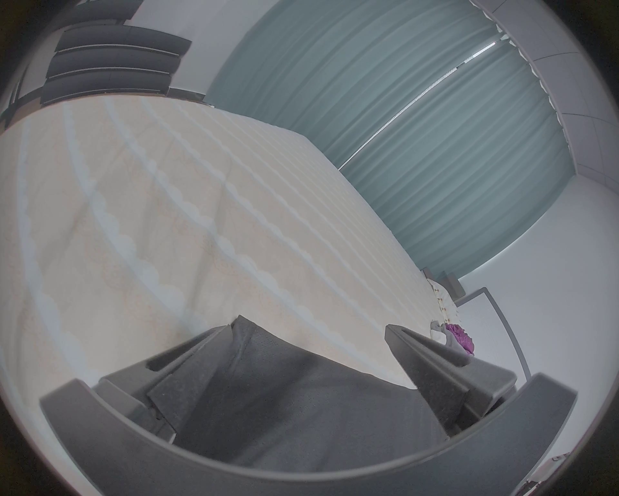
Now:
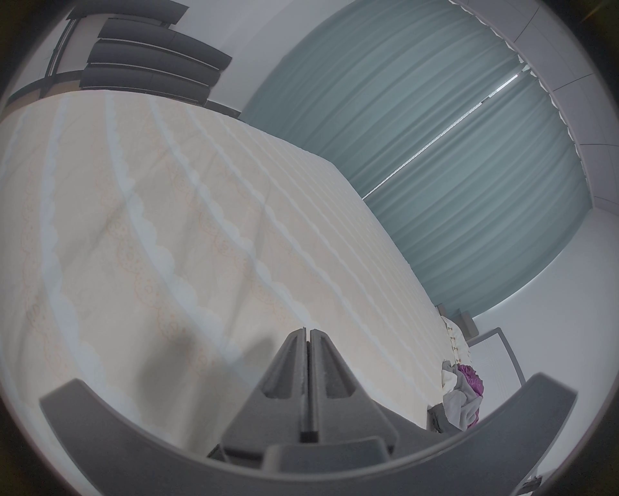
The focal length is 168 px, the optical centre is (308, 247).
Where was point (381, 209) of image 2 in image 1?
[359, 177]
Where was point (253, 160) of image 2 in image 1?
[213, 140]
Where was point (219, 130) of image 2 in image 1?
[176, 116]
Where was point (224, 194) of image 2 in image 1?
[182, 177]
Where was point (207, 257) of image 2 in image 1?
[167, 238]
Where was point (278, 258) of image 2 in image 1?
[240, 232]
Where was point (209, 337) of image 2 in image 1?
[173, 312]
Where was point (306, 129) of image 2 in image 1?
[275, 104]
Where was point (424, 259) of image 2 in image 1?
[406, 224]
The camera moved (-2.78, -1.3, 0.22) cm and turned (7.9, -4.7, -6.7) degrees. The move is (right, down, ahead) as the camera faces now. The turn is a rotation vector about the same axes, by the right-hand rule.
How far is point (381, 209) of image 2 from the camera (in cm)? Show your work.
Same point in image 1: (359, 177)
Lens distortion: small
Corrected for the turn = (359, 177) rotated by (-7.9, 4.7, 6.7) degrees = (378, 208)
Parallax in x = 378 - 381 = -3 px, too small to triangulate
Estimated depth: about 133.7 cm
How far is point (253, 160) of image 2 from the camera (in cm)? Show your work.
Same point in image 1: (213, 140)
Lens distortion: too large to triangulate
Estimated depth: about 29.6 cm
